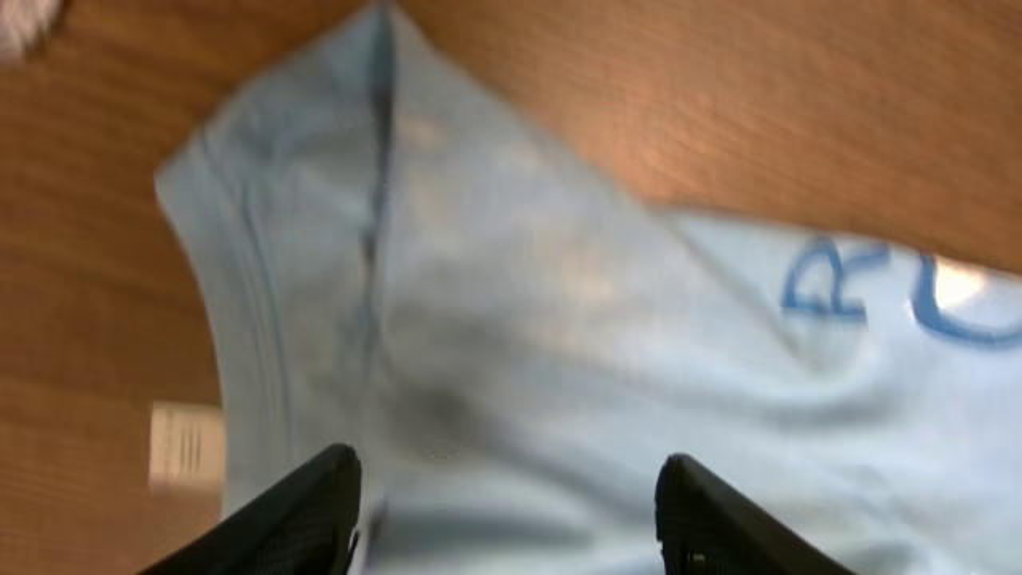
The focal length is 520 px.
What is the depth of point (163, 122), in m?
0.140
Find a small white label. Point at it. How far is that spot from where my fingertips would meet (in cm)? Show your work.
Where the fingertips would meet: at (507, 472), depth: about 9.5 cm
Small white label: at (186, 430), depth: about 16.4 cm
Forward = object depth - fingertip depth = 16.4 - 9.5 = 6.9 cm
Right of the fingertips: about -10.3 cm
Down from the fingertips: about 1.1 cm
Straight-line distance = sqrt(forward^2 + right^2 + down^2) = sqrt(6.9^2 + (-10.3)^2 + 1.1^2) = 12.4 cm
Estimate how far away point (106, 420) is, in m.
0.160
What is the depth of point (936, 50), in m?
0.160
